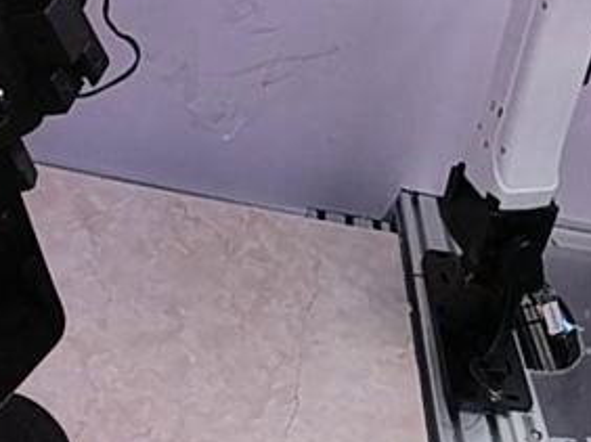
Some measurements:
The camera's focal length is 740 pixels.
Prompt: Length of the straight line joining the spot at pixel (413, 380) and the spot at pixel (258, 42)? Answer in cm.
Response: 36.2 centimetres

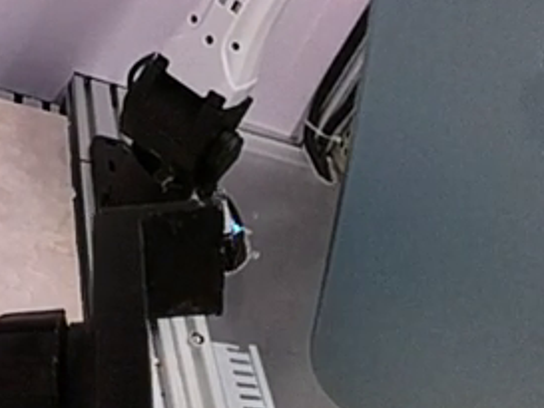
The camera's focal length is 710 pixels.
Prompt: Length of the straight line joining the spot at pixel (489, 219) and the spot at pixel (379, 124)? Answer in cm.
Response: 2.3 centimetres

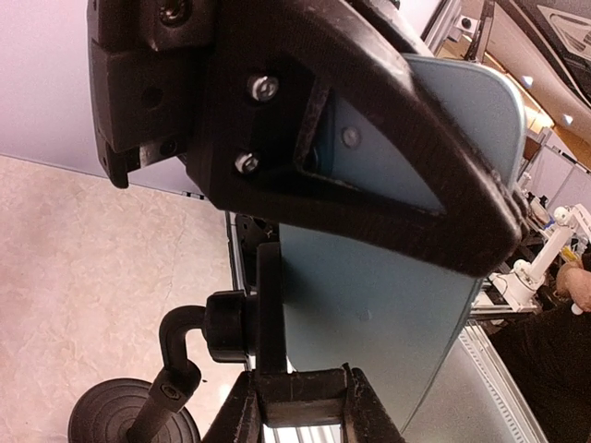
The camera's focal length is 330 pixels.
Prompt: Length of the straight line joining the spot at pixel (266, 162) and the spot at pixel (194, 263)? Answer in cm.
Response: 45.2 centimetres

